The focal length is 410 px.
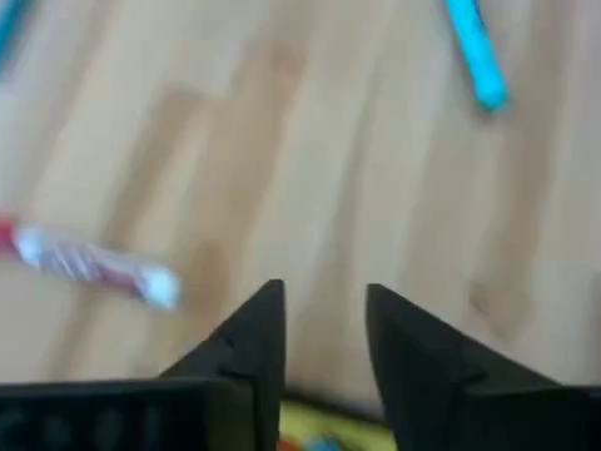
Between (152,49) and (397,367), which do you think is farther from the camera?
(152,49)

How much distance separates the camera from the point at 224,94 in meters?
0.255

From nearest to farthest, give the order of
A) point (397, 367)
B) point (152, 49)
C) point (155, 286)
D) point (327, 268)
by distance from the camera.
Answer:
point (397, 367), point (155, 286), point (327, 268), point (152, 49)

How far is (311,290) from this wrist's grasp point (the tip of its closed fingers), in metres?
0.125

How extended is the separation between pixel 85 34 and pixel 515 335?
12.74 inches

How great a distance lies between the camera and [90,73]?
0.836 ft

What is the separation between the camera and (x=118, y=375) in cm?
22.1

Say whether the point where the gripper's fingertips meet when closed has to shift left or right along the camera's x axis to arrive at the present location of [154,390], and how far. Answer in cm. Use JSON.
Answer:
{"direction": "left", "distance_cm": 2.1}

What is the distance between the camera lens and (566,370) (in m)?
0.229

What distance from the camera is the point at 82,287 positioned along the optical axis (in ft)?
0.751

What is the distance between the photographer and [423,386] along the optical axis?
0.070m

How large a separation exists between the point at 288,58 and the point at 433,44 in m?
0.096

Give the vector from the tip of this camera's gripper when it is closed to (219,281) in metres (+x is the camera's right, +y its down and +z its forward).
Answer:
(-0.054, 0.012, 0.123)

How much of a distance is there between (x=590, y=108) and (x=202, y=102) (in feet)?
0.813

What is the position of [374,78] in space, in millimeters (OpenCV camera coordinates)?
(48, -94, 261)

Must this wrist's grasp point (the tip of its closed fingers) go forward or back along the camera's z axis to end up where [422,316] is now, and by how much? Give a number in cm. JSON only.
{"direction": "back", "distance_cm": 2.5}

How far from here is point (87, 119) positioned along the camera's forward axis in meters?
0.249

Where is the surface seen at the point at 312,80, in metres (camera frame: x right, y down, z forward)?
(0.007, -0.092, 0.259)

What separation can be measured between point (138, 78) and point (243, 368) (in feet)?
0.803

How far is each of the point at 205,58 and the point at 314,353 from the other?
0.195m

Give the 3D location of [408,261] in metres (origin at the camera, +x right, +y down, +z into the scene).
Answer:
(0.063, 0.021, 0.238)

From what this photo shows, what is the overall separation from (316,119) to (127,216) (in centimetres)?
12.9

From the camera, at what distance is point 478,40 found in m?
0.251

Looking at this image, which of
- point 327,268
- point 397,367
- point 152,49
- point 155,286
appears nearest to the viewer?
point 397,367

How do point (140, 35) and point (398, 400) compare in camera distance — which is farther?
point (140, 35)

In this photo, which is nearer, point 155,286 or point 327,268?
point 155,286

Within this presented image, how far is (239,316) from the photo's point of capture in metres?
0.083
